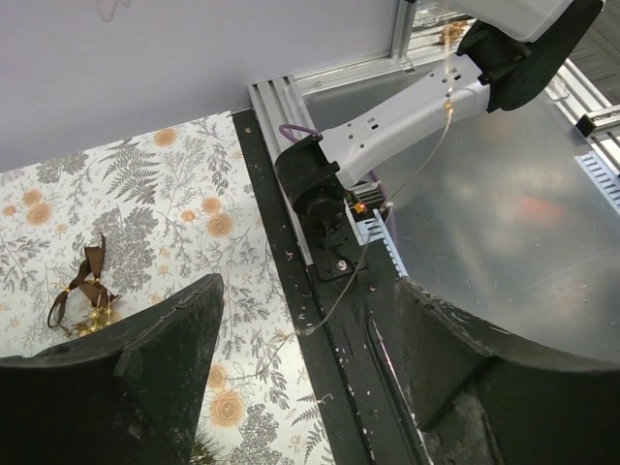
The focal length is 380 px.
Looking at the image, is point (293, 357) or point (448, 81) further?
point (293, 357)

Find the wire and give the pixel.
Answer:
[360,259]

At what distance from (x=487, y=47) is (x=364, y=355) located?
38.0 cm

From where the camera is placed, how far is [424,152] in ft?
2.049

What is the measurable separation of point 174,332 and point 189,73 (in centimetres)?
65.7

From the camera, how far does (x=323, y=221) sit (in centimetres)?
49.7

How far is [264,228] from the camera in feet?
1.908

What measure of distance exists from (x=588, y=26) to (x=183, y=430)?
468mm

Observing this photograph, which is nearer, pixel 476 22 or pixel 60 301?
pixel 476 22

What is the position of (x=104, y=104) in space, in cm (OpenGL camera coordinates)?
(-35.9, 22.8, -64.8)

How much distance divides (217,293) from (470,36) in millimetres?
415

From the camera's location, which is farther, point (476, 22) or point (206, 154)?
point (206, 154)

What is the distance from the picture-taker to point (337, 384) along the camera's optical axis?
0.474 metres

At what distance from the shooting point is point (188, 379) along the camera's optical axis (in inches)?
4.30

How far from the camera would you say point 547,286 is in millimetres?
513

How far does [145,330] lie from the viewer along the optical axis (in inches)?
3.51

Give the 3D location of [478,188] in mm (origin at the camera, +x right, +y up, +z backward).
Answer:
(261, 74, -589)

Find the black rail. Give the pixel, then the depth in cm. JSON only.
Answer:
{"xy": [320, 321], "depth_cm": 51.3}

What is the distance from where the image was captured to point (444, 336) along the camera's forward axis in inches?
3.73
